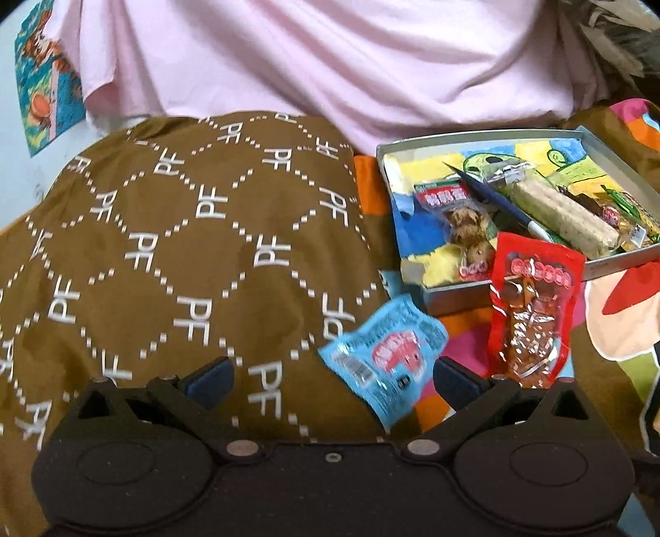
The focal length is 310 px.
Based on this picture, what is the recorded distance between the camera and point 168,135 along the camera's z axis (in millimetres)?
268

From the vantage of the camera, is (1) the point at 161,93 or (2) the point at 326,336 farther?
(1) the point at 161,93

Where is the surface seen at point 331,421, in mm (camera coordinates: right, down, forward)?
(-1, 75, 158)

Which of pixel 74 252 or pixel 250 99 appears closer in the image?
pixel 74 252

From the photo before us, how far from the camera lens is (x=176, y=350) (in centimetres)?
17.9

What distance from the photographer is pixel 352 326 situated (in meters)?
0.208

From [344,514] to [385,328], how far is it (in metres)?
0.175

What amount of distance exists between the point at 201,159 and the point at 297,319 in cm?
18.8

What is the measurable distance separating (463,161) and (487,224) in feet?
0.461

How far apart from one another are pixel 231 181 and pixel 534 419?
0.266 m

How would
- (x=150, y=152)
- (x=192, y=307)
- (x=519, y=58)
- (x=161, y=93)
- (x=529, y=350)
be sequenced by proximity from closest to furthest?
(x=529, y=350)
(x=192, y=307)
(x=150, y=152)
(x=161, y=93)
(x=519, y=58)

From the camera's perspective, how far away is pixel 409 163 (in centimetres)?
38.0

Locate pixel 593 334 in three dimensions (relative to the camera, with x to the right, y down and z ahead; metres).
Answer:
(0.223, 0.043, 0.192)

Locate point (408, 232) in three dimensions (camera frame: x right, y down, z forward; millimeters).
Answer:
(70, -48, 278)

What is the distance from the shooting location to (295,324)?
0.630 ft

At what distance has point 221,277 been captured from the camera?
0.215m

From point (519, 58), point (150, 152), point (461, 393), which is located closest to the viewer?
point (461, 393)

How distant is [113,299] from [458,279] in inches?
10.41

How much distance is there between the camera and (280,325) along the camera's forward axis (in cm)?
19.3

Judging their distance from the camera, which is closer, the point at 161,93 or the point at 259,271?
the point at 259,271

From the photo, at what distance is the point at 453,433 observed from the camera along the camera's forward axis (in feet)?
0.203

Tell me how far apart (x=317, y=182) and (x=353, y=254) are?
0.242 feet

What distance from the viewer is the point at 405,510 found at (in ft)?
0.131
